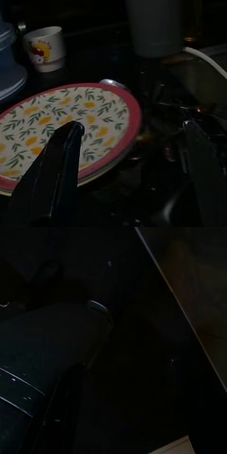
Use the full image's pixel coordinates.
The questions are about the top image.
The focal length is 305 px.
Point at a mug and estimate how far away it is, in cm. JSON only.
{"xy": [47, 47], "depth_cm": 63.2}
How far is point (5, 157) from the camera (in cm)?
34.9
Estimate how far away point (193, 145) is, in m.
0.102
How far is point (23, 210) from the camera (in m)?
0.068
